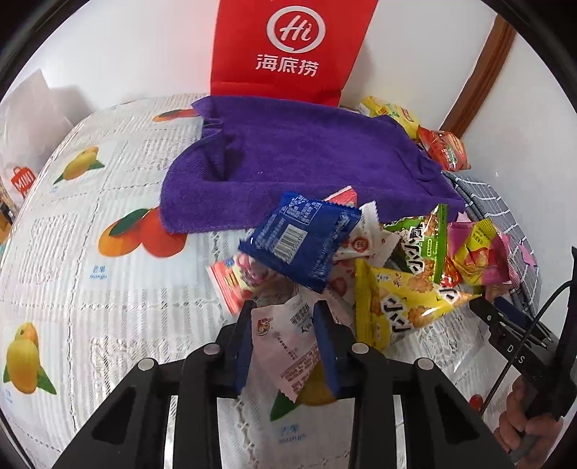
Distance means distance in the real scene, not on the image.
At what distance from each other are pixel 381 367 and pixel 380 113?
1.567ft

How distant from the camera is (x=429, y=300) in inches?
4.50

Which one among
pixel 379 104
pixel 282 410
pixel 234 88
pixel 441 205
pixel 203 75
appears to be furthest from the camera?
pixel 379 104

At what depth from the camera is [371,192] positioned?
182mm

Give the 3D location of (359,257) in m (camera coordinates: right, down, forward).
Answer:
(0.052, 0.004, 0.150)

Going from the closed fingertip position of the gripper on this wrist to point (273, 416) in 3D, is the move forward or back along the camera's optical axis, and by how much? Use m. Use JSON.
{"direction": "back", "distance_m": 0.028}

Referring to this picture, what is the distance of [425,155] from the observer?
275 millimetres

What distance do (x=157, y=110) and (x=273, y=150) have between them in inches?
9.34

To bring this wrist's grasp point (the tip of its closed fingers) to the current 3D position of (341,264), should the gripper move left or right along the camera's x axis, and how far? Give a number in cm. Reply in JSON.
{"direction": "right", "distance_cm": 3.9}

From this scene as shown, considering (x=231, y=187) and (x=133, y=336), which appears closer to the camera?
(x=133, y=336)

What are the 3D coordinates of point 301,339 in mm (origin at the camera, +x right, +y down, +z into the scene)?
(9, 50, 117)

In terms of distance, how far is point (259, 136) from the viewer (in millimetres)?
255

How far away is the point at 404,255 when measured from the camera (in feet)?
0.523

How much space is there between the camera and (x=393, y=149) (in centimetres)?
32.7

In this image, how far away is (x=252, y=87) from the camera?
275 mm

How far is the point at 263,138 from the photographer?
0.252 metres

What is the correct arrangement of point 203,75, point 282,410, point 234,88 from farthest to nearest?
point 203,75
point 234,88
point 282,410

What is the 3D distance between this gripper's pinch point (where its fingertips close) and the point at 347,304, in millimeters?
54

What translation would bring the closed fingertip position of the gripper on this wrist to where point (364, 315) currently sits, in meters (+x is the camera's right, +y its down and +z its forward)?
(0.054, 0.009, 0.009)

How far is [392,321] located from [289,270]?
0.073 m

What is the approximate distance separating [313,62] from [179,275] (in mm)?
346

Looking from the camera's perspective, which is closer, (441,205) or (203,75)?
(441,205)

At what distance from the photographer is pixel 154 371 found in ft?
0.199

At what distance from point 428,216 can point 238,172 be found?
0.579 feet

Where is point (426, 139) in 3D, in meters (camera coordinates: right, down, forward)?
(0.305, -0.241, 0.365)

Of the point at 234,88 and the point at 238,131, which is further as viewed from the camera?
the point at 234,88

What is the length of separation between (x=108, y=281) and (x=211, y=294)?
3.29 inches
